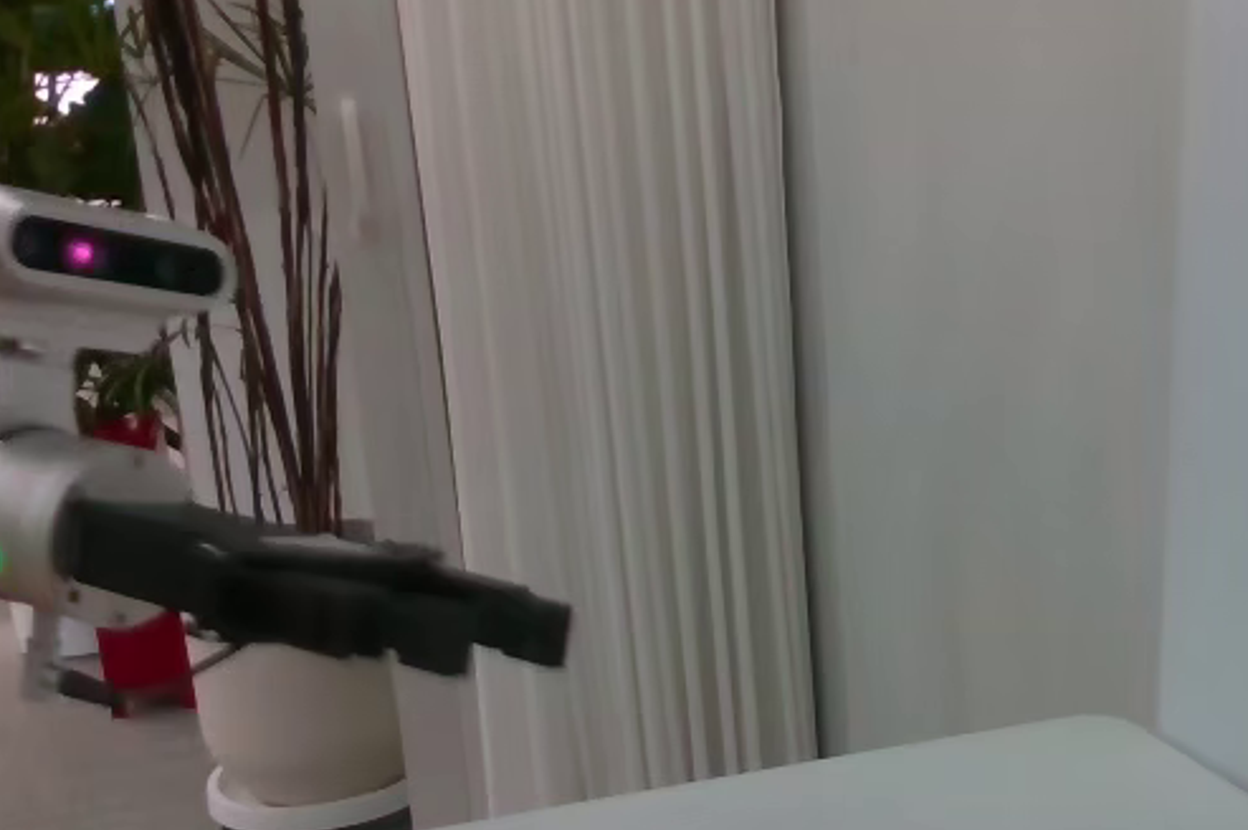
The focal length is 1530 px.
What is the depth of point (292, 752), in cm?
234.2
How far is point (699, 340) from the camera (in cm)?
174.0
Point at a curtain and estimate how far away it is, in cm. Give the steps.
Position in the image: (608, 365)
Endpoints: (449, 399), (791, 362)
Apparent size = sqrt((791 - 449)^2 + (399 - 362)^2) = 344 px
Physical size ≈ 39.6 cm
Distance = focal length * physical size / apparent size = 1530 * 39.6 / 344 = 176.1 cm
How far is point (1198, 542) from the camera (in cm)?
83.4
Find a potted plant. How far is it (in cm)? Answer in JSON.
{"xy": [279, 719], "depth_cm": 232.2}
